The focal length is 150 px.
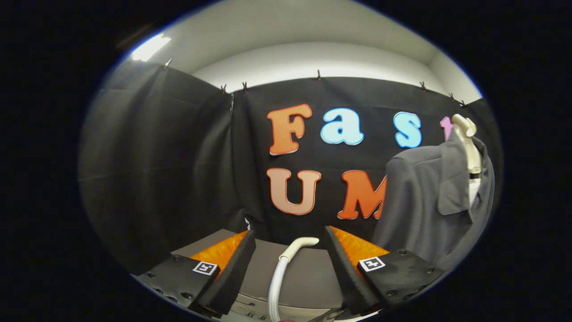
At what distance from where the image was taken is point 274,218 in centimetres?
97.3

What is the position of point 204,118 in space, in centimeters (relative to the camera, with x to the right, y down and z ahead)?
(-50.8, -33.1, 73.0)

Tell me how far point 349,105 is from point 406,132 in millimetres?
394

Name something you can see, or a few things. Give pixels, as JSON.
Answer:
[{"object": "lamp", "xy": [149, 47]}, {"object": "grey jacket", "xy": [429, 201]}, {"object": "cream mannequin stand", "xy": [467, 143]}, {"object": "white hose", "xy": [278, 281]}]

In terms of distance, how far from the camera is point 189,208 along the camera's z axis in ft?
1.976

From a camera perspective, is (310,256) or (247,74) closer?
(310,256)

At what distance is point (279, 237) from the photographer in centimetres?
96.8

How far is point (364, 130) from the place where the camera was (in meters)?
0.732

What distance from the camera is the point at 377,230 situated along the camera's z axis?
0.637 feet

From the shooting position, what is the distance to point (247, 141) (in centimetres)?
99.0

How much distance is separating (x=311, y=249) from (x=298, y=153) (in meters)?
0.615

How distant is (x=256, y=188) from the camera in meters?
1.004

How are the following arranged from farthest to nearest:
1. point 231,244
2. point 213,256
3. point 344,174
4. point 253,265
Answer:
point 344,174 → point 253,265 → point 231,244 → point 213,256

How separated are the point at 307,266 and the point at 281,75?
55.68 inches

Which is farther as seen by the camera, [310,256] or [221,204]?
[221,204]

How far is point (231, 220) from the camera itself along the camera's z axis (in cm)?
90.0

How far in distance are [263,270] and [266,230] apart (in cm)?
74.2

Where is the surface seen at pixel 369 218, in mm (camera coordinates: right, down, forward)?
(489, 359, 749)
